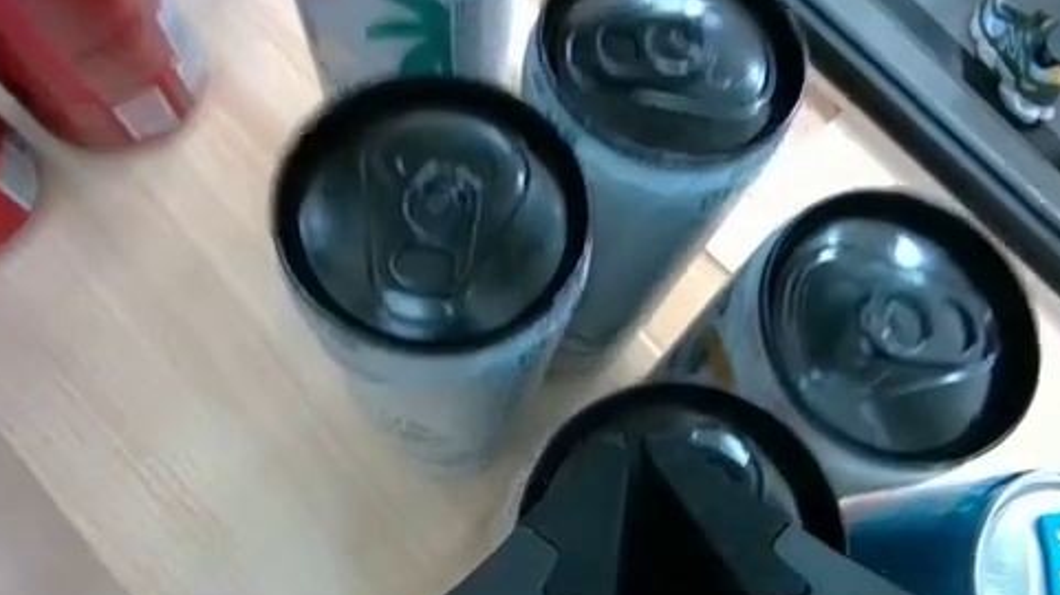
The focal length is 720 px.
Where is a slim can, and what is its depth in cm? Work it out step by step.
Position in the image: (869, 329)
Opposite edges: (749, 261), (1012, 427)
Span in the image = √((1012 - 749)² + (427 - 261)²) = 311 px
True span ≈ 5.5 cm
Distance from the camera = focal length · true span / span in the image = 720 · 5.5 / 311 = 12.7 cm
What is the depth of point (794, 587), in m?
0.062
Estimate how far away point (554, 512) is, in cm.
7.7
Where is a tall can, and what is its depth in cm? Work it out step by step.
Position in the image: (433, 241)
Opposite edges: (287, 157), (557, 340)
Span in the image = √((557 - 287)² + (340 - 157)²) = 326 px
True span ≈ 5.6 cm
Distance from the camera = focal length · true span / span in the image = 720 · 5.6 / 326 = 12.4 cm
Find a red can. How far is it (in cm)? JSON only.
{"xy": [76, 31], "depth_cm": 21.6}
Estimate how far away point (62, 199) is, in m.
0.267
